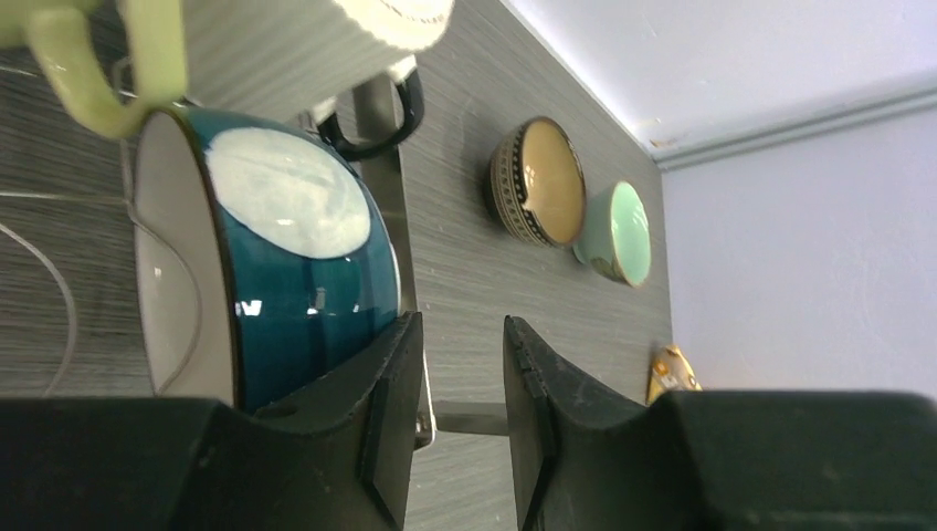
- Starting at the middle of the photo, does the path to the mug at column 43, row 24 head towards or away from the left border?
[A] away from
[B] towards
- [B] towards
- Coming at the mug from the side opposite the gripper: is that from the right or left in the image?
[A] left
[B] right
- [A] left
